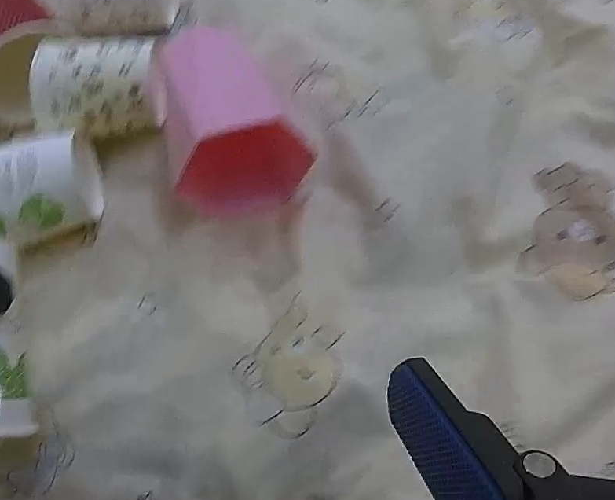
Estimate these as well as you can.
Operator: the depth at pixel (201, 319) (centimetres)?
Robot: 22.1 cm
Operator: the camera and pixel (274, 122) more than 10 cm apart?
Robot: yes
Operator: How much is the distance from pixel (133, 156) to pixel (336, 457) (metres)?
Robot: 0.206 m
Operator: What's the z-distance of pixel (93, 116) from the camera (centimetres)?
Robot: 24.9 cm
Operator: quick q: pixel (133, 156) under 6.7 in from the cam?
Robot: no
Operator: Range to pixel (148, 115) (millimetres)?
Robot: 259 mm
